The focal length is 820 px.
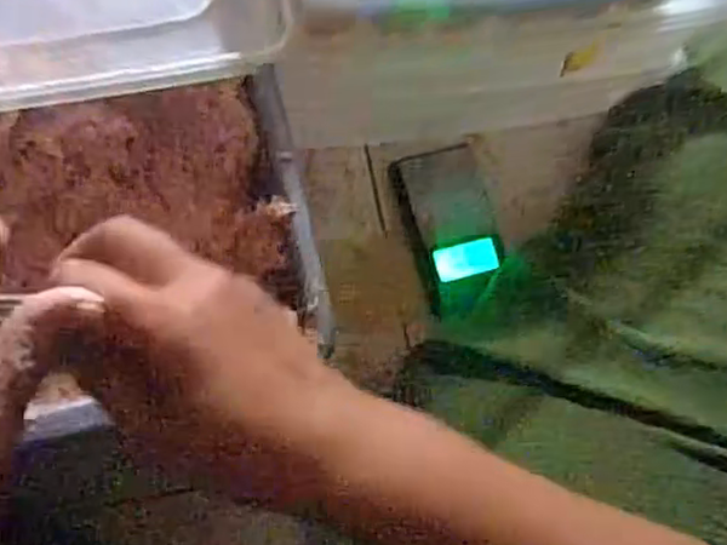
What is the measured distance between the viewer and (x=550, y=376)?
18.53 inches

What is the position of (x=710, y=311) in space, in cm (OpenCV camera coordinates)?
(18.1, 2.4, 46.6)

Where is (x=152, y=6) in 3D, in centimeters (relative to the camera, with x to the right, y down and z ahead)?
(-11.1, -13.5, 43.8)

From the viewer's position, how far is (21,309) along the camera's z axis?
24.4 cm

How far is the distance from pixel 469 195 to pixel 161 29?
0.256m

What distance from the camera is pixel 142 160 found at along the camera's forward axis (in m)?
0.477

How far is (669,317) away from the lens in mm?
470

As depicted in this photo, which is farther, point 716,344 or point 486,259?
point 486,259

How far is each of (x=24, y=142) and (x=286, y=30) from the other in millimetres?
150

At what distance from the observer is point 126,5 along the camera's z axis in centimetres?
43.7

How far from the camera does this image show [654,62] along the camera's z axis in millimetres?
594

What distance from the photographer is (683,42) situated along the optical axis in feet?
1.918

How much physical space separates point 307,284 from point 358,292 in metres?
0.133

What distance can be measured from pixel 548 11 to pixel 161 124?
0.221 m

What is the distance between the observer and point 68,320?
245 millimetres

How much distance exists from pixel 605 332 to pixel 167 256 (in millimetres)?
278

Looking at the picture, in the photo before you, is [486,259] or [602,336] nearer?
[602,336]

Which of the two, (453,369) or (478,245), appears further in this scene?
(478,245)

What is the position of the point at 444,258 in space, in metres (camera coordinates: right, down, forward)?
(0.053, -0.007, 0.587)

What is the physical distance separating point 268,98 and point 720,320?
266 mm

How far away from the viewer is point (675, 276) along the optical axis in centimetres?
47.7
